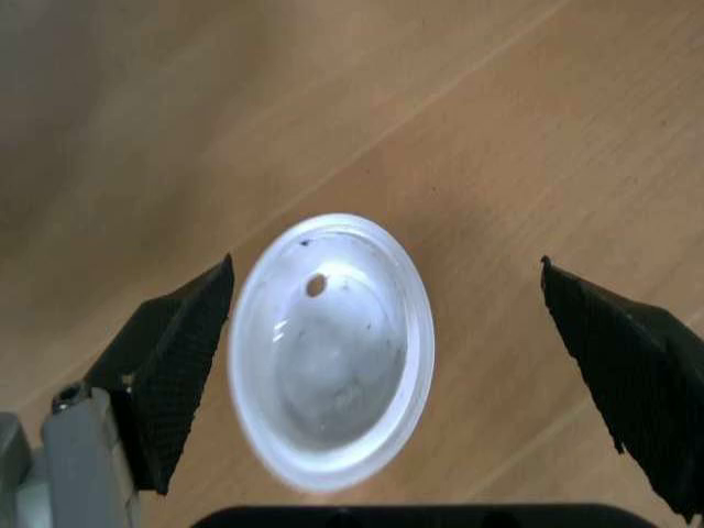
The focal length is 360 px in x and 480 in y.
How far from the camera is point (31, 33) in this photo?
0.30 m
